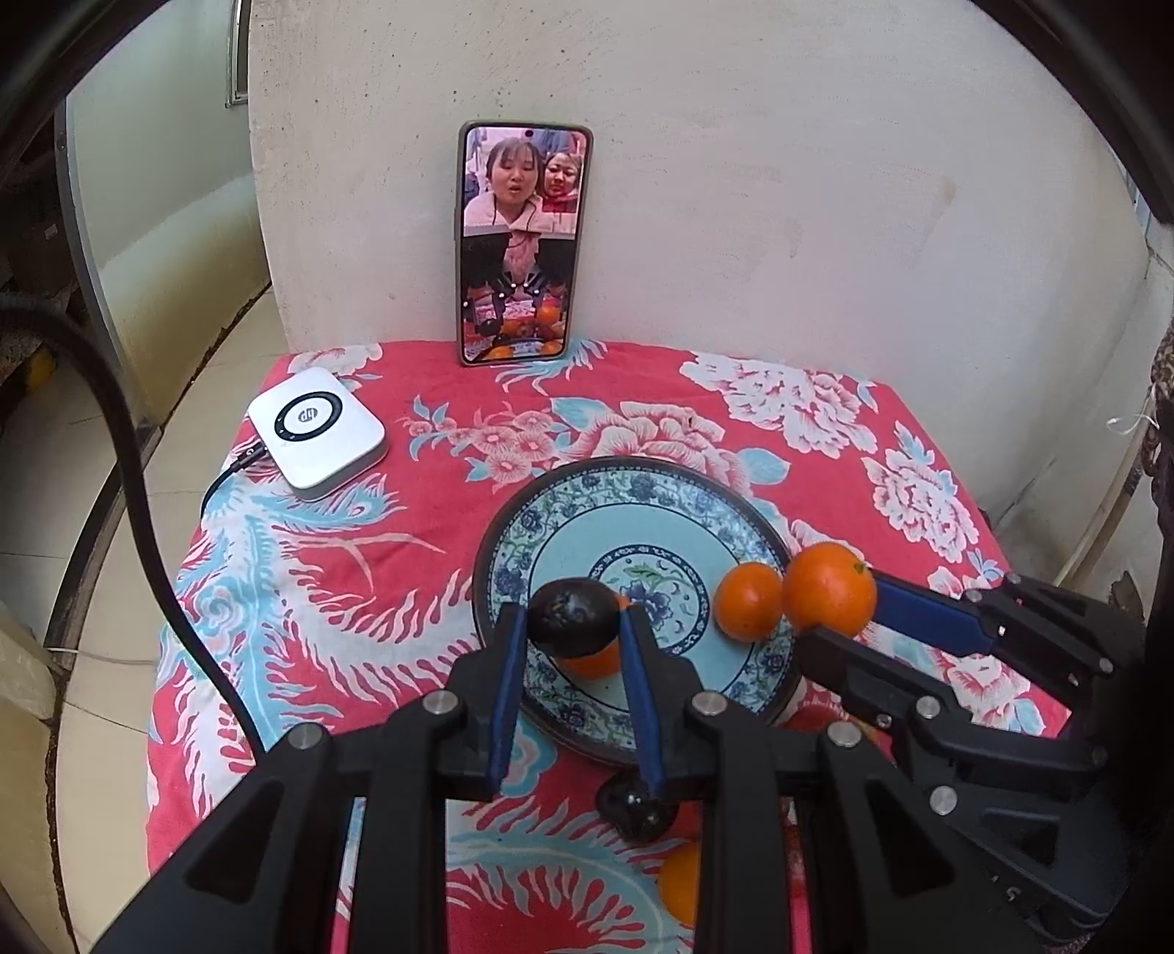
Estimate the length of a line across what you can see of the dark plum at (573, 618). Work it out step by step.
Actual span ≈ 2.3 cm
Endpoints: (573, 577), (573, 658)
Apparent span = 658 - 577 = 81 px
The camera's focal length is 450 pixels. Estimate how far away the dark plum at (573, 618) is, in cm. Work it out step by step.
Depth = focal length · actual span / apparent span = 450 · 2.3 / 81 = 12.8 cm
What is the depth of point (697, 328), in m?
0.316
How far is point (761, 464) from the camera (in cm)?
26.3
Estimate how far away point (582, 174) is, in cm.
21.2
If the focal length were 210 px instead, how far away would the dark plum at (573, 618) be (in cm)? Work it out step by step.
Depth = focal length · actual span / apparent span = 210 · 2.3 / 81 = 6.0 cm
